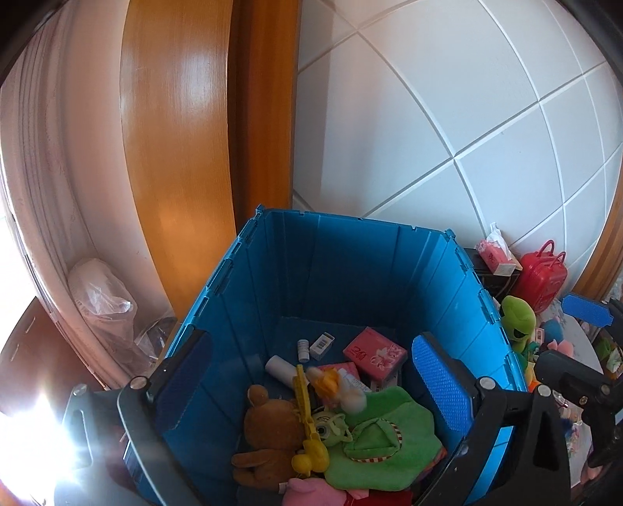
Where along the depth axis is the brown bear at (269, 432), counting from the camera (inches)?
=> Somewhere near 11.9 in.
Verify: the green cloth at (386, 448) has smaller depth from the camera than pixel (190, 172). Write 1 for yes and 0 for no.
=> 1
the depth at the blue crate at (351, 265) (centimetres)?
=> Roughly 51.5 cm from the viewpoint.
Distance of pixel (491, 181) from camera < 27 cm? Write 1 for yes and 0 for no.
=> 0
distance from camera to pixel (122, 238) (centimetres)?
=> It's 77.5 cm away.
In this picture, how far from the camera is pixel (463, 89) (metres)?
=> Around 0.396 m.
